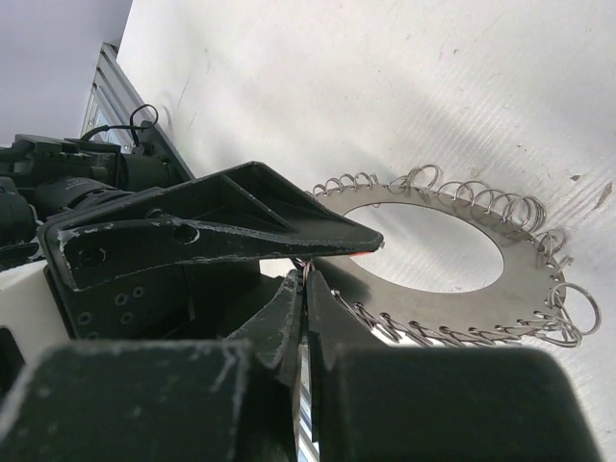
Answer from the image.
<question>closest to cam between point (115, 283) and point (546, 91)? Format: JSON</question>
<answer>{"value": "point (115, 283)"}</answer>
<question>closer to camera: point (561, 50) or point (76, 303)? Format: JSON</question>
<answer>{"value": "point (76, 303)"}</answer>
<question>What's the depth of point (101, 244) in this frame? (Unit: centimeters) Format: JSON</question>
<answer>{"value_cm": 13.3}</answer>
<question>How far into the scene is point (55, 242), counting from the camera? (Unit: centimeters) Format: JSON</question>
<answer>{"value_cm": 12.8}</answer>
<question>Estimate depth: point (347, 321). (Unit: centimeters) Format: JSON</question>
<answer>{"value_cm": 9.3}</answer>
